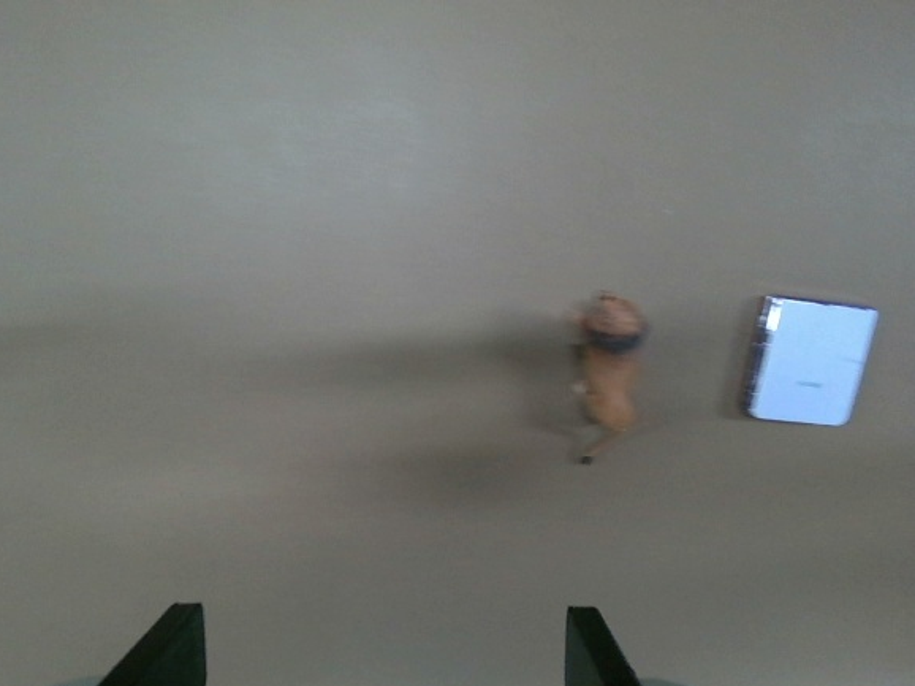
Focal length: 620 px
Operator: narrower than 1 inch, the phone? Answer yes or no.
Robot: no
Operator: Quick one: depth of the phone?
Robot: ~16.7 inches
